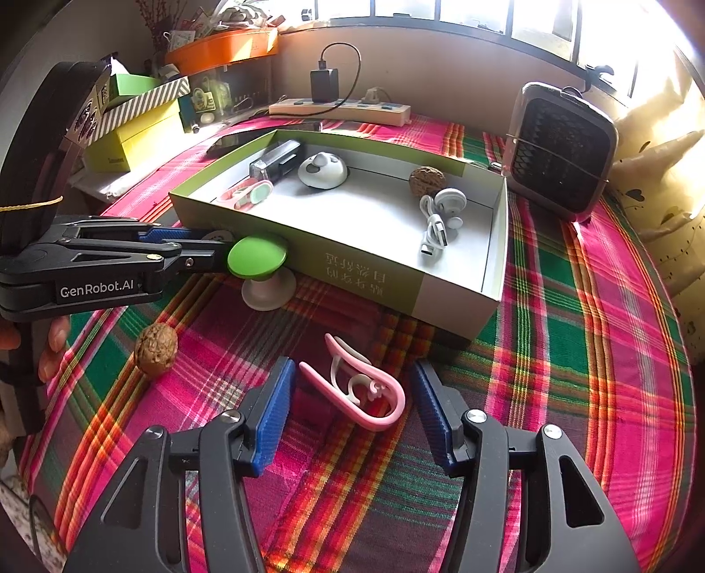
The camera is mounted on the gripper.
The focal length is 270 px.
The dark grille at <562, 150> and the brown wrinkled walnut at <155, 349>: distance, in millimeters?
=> 343 mm
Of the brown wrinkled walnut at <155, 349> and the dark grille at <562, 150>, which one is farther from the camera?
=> The dark grille
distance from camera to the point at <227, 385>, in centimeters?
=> 12.0 cm
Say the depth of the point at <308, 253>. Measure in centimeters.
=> 14.2 cm
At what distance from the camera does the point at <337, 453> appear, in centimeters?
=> 10.2 cm
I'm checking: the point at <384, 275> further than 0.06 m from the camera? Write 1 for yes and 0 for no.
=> 1
